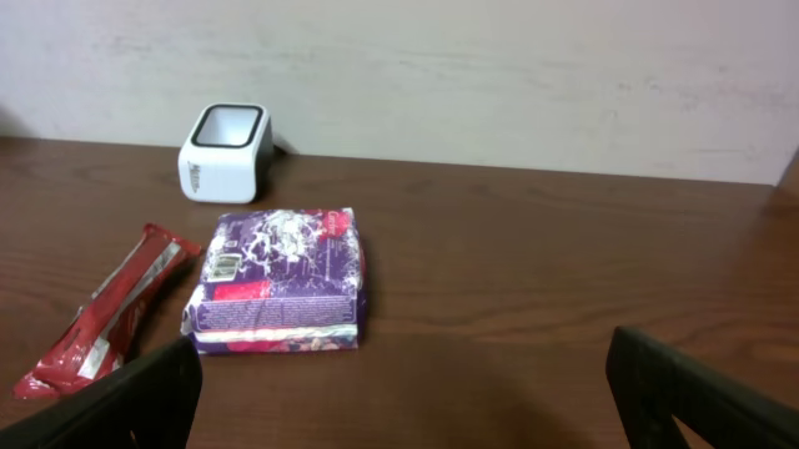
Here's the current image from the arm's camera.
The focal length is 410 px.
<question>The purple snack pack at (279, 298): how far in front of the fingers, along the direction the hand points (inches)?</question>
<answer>about 6.0 inches</answer>
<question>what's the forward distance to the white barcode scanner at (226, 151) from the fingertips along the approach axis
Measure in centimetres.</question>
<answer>about 37.3 centimetres</answer>
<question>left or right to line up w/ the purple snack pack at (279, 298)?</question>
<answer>left</answer>
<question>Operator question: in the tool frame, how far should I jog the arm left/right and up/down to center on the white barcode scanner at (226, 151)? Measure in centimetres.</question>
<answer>19.3 centimetres to the left, then 4.4 centimetres down</answer>
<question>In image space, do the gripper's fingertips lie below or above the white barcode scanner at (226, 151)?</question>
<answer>below</answer>
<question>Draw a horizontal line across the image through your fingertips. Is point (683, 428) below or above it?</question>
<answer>below</answer>
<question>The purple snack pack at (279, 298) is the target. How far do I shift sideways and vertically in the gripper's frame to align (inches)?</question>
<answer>3.1 inches to the left, then 3.4 inches down</answer>
